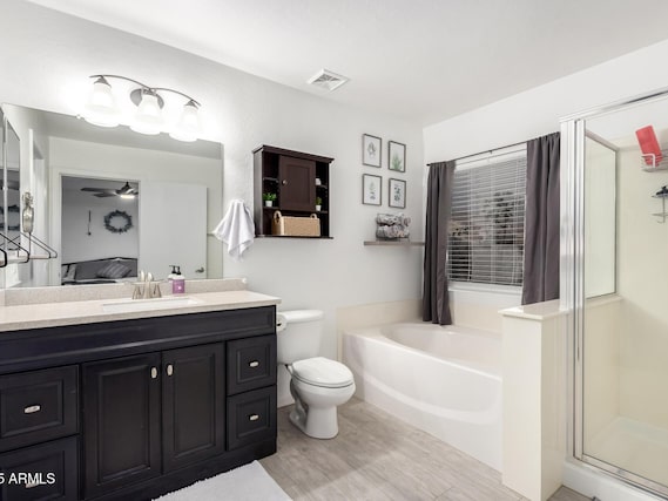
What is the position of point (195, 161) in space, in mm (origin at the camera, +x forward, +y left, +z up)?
(2483, 951, 615)

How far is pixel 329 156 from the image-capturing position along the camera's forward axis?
3.13 meters

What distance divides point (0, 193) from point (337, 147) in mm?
2241

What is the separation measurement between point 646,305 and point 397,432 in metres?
1.81

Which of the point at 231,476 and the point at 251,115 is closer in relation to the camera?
the point at 231,476

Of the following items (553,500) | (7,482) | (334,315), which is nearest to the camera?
(7,482)

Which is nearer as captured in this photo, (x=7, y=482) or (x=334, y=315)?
(x=7, y=482)

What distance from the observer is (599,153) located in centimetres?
199

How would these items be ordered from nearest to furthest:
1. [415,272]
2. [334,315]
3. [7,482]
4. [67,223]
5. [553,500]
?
1. [7,482]
2. [553,500]
3. [67,223]
4. [334,315]
5. [415,272]

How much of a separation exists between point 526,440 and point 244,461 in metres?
1.53

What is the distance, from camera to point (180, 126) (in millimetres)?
2380

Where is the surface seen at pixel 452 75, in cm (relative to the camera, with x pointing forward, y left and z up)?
(262, -89, 131)

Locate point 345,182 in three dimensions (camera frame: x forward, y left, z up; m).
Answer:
(3.21, -0.11, 0.62)

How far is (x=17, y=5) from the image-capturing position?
6.37 ft

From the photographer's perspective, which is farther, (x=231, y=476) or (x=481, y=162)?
(x=481, y=162)

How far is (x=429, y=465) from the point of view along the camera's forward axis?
2.02 m

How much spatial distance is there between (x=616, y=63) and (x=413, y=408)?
108 inches

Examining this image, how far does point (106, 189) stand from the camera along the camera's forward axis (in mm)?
2172

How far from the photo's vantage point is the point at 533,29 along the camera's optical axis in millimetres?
2051

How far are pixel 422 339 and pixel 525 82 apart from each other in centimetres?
232

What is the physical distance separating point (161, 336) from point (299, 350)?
3.55ft

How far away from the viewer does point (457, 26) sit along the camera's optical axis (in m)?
2.04

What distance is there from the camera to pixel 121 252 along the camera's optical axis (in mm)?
2213
